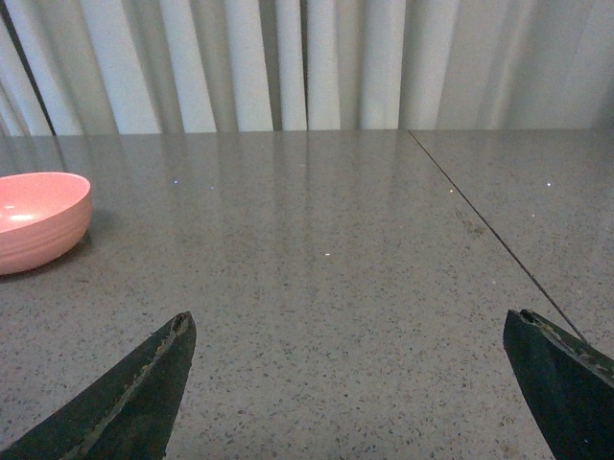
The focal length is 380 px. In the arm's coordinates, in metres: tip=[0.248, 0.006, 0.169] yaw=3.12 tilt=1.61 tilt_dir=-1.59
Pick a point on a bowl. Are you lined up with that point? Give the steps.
Bowl: at (45, 206)
Where the gripper would land, going straight down: below the picture
Gap right in the picture: about -0.287 m
Gap up in the picture: about 0.287 m
Picture right, in the arm's axes = (cos(yaw), sin(yaw)) = (cos(3.12), sin(3.12)) = (-1.000, 0.022)
Picture up, in the arm's axes = (-sin(yaw), cos(yaw)) = (-0.022, -1.000)
Move = gap right * picture right + gap up * picture up = -0.287 * (-1.000, 0.022) + 0.287 * (-0.022, -1.000) = (0.281, -0.293) m
Target = tip + move = (0.248, 0.006) + (0.281, -0.293) = (0.529, -0.287) m
Length of the move = sqrt(0.281^2 + (-0.293)^2) = 0.406 m
Lined up (within 0.02 m)? 0.406 >= 0.02, so no
